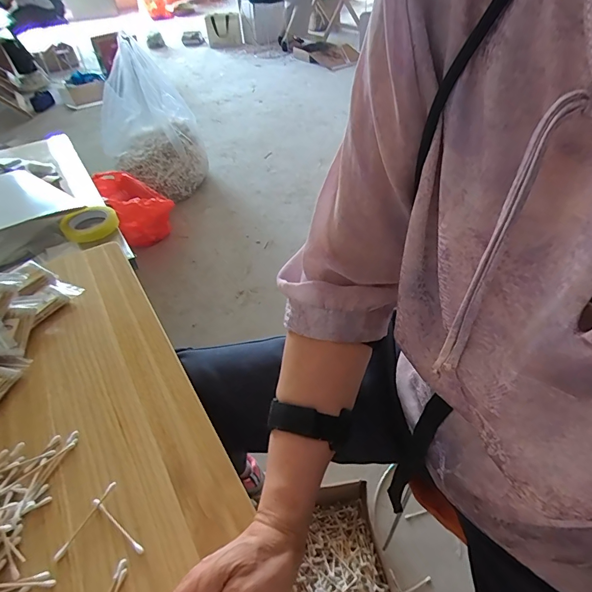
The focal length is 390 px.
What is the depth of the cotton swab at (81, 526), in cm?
36.7
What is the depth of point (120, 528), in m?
0.36
